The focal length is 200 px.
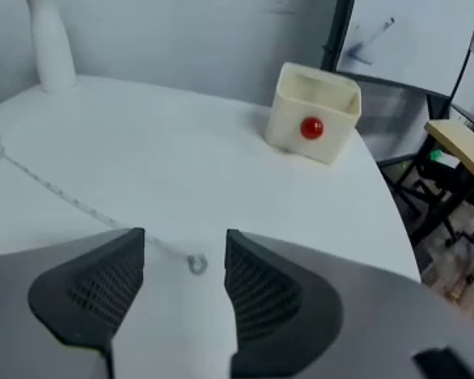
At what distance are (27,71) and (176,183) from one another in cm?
75.3

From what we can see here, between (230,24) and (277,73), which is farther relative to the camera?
(277,73)

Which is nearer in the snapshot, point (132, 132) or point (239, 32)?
point (132, 132)

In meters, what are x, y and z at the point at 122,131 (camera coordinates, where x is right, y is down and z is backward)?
(-0.177, -0.084, -0.264)

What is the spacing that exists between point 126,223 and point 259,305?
0.486ft

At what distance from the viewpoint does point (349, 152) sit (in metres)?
0.34

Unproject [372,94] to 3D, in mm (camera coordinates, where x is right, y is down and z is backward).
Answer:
(798, -479, -977)

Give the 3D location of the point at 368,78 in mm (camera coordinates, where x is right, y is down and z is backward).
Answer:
(420, -307, -509)

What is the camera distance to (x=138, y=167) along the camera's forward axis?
22.9 cm

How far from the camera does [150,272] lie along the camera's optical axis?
161 millimetres

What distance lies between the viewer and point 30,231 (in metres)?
0.14

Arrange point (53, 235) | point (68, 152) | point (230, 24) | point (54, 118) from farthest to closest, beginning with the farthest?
point (230, 24), point (54, 118), point (68, 152), point (53, 235)

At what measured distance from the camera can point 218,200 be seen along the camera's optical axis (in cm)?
22.5

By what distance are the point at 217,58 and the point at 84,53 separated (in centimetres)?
48.1

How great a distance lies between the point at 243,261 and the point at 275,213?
129 mm

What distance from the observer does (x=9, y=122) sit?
8.25 inches

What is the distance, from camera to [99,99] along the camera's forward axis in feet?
1.02

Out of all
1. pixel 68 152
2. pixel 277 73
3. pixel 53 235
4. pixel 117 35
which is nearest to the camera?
pixel 53 235

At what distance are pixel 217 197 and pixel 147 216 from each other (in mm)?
79

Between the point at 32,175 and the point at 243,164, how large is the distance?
0.29 m

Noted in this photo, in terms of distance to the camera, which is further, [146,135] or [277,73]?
[277,73]

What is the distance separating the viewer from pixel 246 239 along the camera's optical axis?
0.11 m

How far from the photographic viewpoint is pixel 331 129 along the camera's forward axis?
0.26 meters
